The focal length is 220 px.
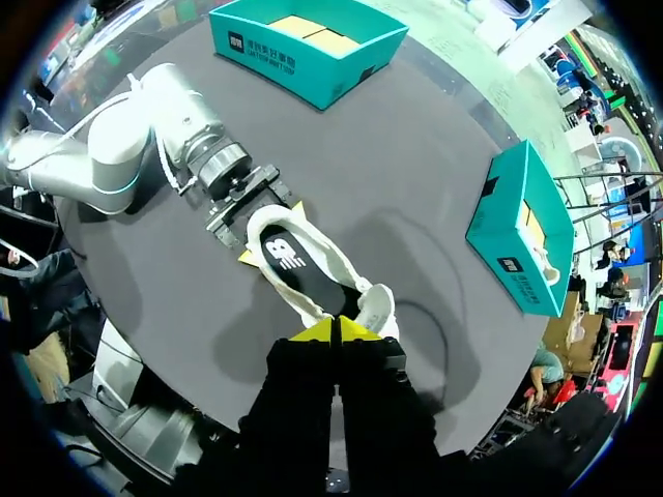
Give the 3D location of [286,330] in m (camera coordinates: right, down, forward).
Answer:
(-0.080, 0.148, 0.324)

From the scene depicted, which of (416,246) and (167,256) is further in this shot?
(416,246)

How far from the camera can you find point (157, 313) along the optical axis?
0.277 m

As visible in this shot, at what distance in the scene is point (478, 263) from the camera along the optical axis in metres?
0.421

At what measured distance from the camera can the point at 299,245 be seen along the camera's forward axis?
0.311m

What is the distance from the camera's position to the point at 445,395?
369 millimetres

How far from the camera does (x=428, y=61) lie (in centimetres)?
160.0

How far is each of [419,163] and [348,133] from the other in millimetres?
157

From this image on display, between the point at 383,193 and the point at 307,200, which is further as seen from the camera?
the point at 383,193

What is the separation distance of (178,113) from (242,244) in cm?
21.8

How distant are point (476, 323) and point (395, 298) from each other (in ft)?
0.781

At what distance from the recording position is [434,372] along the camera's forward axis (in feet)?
1.212

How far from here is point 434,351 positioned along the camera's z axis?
1.230 feet

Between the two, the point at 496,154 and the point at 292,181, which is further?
the point at 496,154

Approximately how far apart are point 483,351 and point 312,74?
70.8 cm

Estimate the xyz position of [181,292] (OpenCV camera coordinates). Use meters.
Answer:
(-0.259, 0.091, 0.294)

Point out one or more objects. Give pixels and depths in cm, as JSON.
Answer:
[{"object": "dark insole", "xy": [294, 262], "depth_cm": 30.6}]

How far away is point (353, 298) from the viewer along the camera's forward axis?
329 mm
